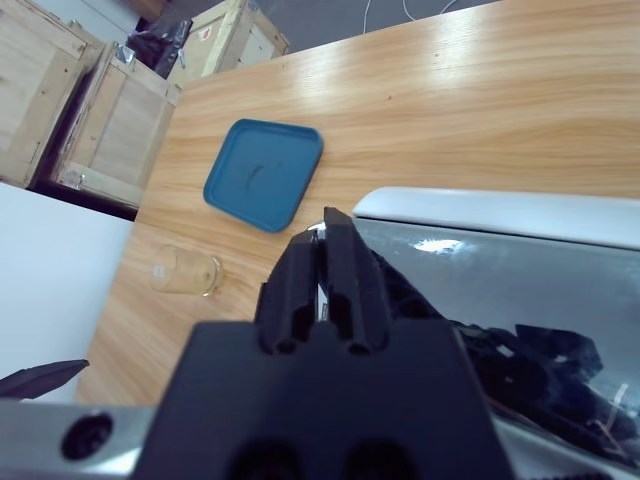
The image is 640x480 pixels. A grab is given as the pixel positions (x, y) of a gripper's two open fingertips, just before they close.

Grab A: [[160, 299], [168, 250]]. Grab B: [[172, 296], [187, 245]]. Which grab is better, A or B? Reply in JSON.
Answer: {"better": "B", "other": "finger_hits_object"}

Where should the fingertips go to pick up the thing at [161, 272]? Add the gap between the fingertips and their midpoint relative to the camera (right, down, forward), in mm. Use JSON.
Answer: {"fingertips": [[171, 298], [184, 242]], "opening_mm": 90, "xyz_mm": [-235, 26, 468]}

